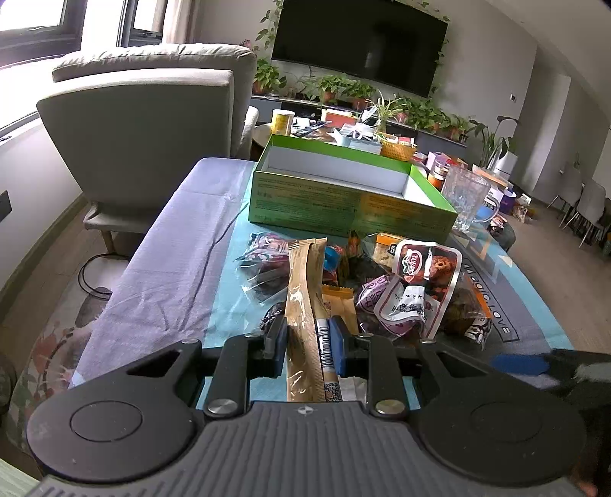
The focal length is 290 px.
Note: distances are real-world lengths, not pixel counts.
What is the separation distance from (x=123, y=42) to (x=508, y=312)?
2.168 metres

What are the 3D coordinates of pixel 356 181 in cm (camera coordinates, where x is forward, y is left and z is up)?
(52.9, -9.7, 14.5)

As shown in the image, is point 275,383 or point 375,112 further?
point 375,112

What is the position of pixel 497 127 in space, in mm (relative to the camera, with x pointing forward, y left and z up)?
(2553, -2263, 1514)

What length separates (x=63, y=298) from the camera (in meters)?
0.727

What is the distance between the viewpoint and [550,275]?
1.661 metres

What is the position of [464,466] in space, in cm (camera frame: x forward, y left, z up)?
(3.7, -3.0, -3.9)

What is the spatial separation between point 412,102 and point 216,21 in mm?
1994

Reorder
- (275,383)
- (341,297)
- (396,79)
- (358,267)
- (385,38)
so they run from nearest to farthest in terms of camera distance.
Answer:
(275,383) → (341,297) → (358,267) → (385,38) → (396,79)

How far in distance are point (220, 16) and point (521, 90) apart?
3458mm

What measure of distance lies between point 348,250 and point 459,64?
3.163m

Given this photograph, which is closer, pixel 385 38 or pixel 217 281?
pixel 217 281

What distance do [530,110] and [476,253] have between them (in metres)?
4.112

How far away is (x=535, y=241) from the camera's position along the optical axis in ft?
6.889

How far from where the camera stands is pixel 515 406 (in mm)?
50

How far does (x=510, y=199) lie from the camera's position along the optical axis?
2209 mm

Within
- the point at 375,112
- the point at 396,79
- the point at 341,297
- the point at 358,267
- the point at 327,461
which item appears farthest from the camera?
the point at 396,79

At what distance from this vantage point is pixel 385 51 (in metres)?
2.097

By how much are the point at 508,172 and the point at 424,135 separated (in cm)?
128.5

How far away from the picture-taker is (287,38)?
1.985 meters

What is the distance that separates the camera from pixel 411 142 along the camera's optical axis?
1109mm

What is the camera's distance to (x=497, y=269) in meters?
0.391

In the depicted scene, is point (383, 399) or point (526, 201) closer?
point (383, 399)
